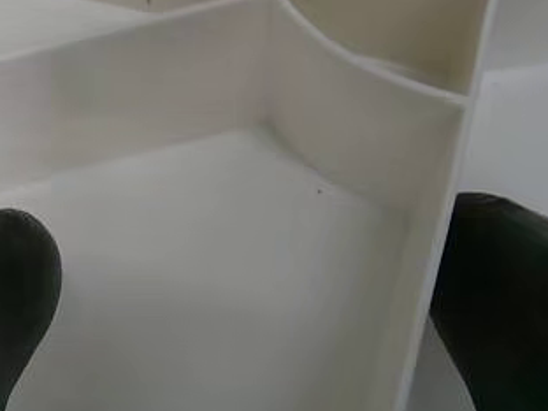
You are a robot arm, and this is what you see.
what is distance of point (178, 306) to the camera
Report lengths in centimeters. 11.7 centimeters
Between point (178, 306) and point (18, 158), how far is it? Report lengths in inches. 1.6 inches
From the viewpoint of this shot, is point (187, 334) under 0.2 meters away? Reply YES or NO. YES
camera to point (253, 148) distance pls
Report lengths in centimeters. 13.0 centimeters
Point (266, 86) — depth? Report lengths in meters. 0.122 meters
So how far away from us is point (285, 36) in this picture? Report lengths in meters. 0.109 meters
